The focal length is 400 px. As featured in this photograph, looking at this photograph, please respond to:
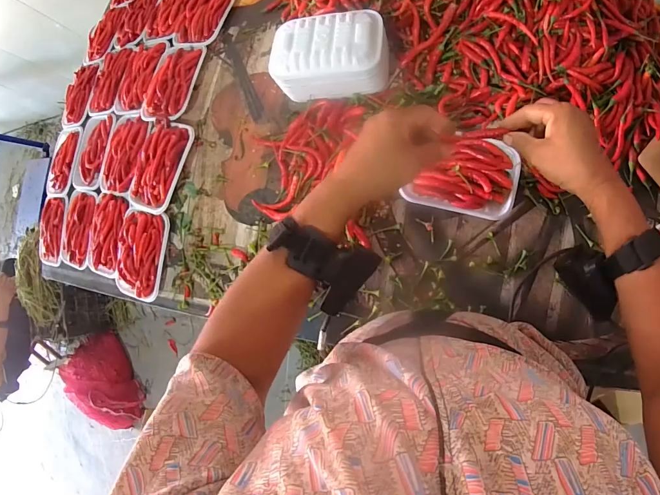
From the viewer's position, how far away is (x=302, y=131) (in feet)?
1.622

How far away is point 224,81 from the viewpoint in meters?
0.554

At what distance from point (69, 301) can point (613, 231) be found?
1.681m

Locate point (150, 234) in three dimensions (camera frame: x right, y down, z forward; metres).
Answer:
(-0.265, -0.026, 0.541)

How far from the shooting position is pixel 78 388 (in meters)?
1.239

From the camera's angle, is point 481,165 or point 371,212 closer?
point 481,165

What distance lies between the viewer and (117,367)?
51.98 inches

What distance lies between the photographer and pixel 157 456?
0.200m

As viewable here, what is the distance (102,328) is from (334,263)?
141.6cm

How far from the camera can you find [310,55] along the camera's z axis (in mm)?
428

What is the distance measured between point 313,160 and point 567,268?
318mm

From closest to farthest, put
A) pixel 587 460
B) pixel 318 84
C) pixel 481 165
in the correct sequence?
pixel 587 460 → pixel 481 165 → pixel 318 84

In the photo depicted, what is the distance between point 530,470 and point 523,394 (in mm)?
60

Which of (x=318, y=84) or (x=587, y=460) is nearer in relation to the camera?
(x=587, y=460)

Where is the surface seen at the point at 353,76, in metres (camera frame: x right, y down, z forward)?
(0.019, -0.200, 0.434)

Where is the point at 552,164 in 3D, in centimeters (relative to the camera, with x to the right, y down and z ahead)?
(18.1, -7.6, 29.1)

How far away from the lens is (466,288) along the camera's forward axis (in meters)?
0.445

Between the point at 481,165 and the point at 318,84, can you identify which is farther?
the point at 318,84

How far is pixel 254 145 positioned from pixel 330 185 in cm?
24.6

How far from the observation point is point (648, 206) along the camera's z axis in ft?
1.260

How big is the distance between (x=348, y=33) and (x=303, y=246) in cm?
27.0

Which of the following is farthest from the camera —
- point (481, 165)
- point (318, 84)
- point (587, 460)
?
point (318, 84)

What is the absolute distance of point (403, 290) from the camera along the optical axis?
0.465 meters
